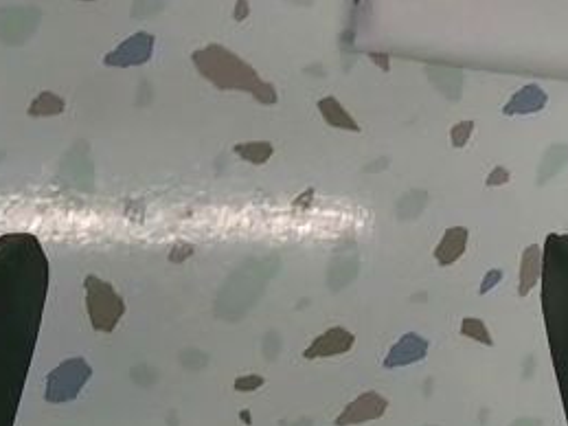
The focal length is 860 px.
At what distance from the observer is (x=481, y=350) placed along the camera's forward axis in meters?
0.335

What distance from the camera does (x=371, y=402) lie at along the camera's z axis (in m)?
0.321

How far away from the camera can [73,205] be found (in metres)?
0.263

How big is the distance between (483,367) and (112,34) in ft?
0.624

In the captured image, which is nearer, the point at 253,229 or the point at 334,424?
the point at 253,229

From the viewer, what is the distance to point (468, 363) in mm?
333

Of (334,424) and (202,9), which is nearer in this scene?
(202,9)

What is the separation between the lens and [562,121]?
322mm

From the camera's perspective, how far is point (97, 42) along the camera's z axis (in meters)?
0.252

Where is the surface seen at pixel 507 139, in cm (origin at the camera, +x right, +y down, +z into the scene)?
(8.4, -2.8, 31.5)

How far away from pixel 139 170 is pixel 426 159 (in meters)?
0.102

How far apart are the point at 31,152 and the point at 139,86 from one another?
0.120 feet

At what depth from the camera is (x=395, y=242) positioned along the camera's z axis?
0.308 metres

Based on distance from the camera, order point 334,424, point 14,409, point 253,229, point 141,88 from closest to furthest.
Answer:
1. point 14,409
2. point 141,88
3. point 253,229
4. point 334,424

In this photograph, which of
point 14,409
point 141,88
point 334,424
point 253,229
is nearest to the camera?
point 14,409

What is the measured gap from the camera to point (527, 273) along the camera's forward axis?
33.4 cm

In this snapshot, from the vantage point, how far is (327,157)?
0.289 m

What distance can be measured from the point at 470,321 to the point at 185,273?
11.5cm

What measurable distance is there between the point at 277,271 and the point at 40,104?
0.313ft

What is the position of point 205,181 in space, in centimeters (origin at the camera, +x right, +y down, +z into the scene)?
(-2.5, -1.1, 27.6)

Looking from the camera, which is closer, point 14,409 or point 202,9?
point 14,409

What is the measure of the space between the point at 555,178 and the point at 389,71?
8.7 centimetres

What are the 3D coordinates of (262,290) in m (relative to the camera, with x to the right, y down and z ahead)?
(-0.007, 0.025, 0.293)
